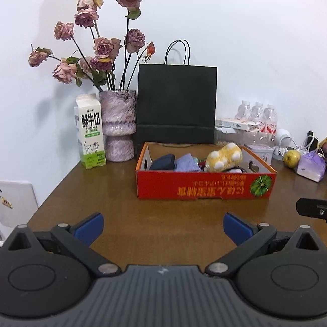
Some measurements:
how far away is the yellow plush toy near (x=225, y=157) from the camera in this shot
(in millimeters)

Maybe 454 millimeters.

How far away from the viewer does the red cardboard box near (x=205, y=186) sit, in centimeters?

Approximately 39.4 centimeters.

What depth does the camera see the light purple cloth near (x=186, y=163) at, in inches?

It's roughly 18.6 inches from the lens.

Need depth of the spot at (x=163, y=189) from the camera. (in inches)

It's roughly 15.6 inches from the lens.

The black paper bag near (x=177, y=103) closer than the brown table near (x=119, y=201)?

No.

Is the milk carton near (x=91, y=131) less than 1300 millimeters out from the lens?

Yes.

